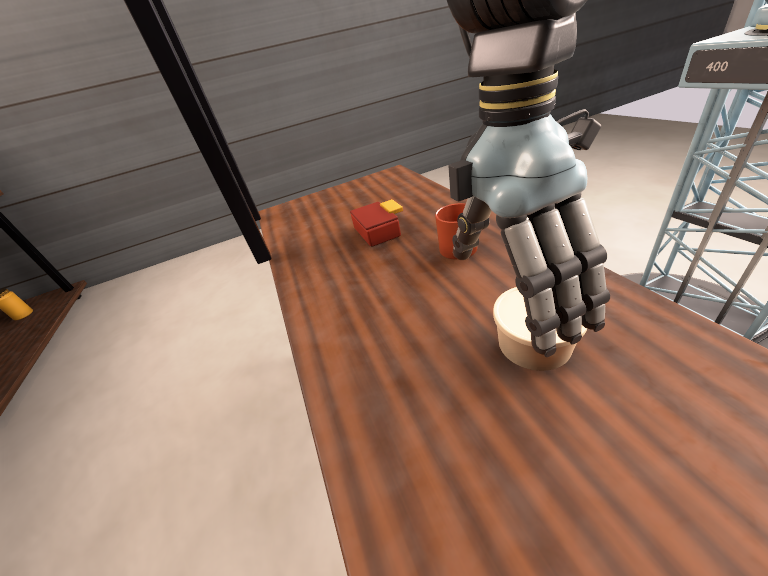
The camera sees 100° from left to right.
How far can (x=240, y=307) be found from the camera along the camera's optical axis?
215.3 cm

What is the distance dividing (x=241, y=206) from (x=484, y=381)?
0.674 m

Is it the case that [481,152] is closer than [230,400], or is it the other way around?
[481,152]

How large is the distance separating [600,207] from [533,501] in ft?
8.234

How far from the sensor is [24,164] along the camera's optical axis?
227.7 centimetres

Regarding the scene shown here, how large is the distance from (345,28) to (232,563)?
3334mm

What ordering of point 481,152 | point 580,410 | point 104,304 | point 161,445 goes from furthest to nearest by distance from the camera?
point 104,304 > point 161,445 > point 580,410 > point 481,152

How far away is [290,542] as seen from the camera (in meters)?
1.053

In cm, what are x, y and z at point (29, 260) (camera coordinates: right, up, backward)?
(-279.6, 21.7, -256.4)

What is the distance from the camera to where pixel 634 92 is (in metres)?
4.046

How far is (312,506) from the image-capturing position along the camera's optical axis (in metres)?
1.124

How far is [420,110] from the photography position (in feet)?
10.315

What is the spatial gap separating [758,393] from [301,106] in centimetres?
309.9

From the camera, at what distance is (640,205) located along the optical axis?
222.1 centimetres

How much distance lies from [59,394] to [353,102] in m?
2.920

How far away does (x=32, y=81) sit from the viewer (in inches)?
82.55

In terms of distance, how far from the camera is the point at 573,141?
0.315 m

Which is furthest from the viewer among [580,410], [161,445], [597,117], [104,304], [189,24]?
[597,117]

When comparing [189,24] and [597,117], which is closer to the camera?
[189,24]

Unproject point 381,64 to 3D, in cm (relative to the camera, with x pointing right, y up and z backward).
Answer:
(-2.2, 193.6, -281.5)

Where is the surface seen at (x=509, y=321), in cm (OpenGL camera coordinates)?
(17.9, -4.8, -46.4)

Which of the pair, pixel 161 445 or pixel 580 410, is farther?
pixel 161 445

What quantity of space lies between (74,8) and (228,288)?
1.935 m
